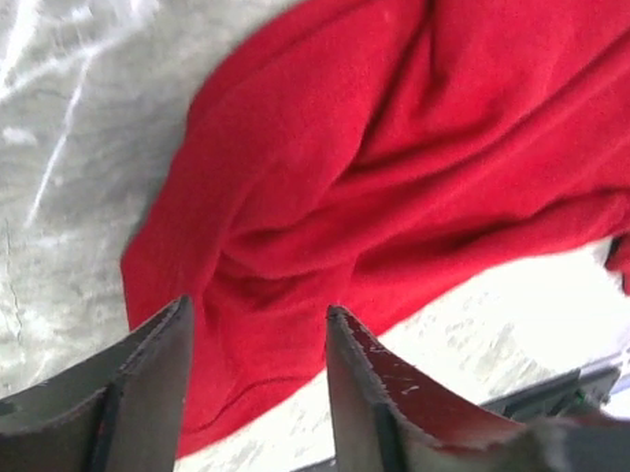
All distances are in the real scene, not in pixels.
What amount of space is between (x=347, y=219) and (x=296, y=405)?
140mm

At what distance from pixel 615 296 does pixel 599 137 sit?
24.2cm

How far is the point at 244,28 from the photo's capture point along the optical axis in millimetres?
177

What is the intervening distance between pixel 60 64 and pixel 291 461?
26.9 cm

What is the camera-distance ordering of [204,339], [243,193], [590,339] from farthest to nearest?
[590,339] → [204,339] → [243,193]

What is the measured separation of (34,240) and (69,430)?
0.421ft

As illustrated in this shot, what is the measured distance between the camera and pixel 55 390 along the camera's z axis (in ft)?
0.266

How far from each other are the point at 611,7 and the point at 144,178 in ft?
0.689

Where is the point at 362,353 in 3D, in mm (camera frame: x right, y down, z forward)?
(9, 23, 105)

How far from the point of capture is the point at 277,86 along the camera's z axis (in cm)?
17.4

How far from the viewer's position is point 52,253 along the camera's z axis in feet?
0.583

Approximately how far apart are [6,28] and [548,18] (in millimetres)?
194

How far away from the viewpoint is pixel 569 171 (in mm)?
310

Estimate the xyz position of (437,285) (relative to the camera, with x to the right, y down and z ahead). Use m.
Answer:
(0.067, 0.027, 0.300)

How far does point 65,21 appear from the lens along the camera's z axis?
14.7 cm

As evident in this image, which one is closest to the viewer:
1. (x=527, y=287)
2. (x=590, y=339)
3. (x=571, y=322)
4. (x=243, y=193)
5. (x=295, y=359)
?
(x=243, y=193)

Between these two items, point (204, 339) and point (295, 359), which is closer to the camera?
point (204, 339)

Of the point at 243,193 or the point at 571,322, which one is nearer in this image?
the point at 243,193

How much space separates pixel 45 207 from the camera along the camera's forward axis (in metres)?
0.169

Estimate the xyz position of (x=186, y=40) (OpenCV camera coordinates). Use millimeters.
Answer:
(-41, -62, 169)

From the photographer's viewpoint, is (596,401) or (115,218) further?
(596,401)

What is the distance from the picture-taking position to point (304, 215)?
0.194 meters

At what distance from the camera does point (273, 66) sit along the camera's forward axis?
17.4 cm
